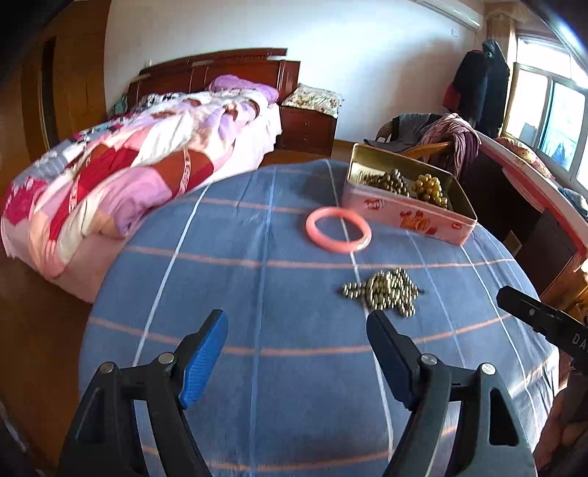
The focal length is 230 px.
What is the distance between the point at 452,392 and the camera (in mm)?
54

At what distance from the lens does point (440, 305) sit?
196mm

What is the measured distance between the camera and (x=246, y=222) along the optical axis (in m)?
0.253

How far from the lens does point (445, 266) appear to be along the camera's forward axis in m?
0.237

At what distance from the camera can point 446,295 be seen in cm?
20.5

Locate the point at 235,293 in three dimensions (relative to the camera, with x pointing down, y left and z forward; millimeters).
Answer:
(35, 53, 187)

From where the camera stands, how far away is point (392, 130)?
1283mm

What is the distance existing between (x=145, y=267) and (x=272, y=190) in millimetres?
190

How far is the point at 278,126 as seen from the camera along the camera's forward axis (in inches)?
69.39

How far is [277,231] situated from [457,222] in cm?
23.6

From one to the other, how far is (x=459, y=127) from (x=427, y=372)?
1260mm

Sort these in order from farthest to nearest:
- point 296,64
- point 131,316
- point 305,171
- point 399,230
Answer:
1. point 296,64
2. point 305,171
3. point 399,230
4. point 131,316

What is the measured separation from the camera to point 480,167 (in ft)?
3.496

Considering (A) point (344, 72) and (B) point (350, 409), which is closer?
(B) point (350, 409)

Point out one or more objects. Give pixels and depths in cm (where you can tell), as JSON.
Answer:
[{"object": "pink tin box", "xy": [423, 220], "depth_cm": 26.2}, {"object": "pink quilt", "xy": [129, 173], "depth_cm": 41.6}, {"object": "pink bangle", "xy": [338, 234]}]

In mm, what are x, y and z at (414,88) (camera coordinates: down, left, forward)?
(-1778, -1274, 1703)

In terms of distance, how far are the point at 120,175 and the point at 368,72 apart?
2.399 meters

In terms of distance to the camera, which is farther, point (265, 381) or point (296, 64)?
point (296, 64)
